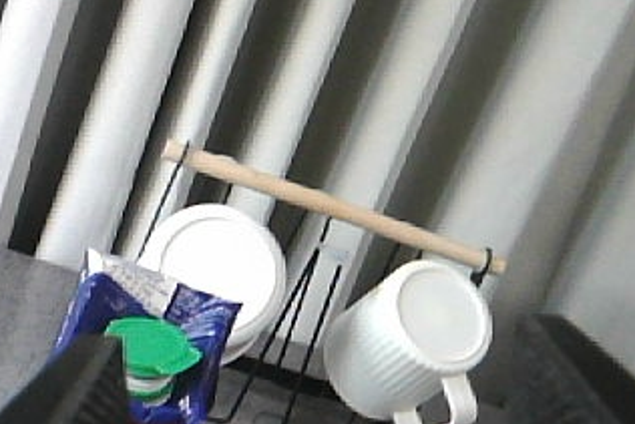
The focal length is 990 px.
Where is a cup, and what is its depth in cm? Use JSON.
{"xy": [404, 346], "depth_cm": 60.2}
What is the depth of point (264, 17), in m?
0.792
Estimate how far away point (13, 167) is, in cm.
78.1
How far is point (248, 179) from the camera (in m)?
0.646
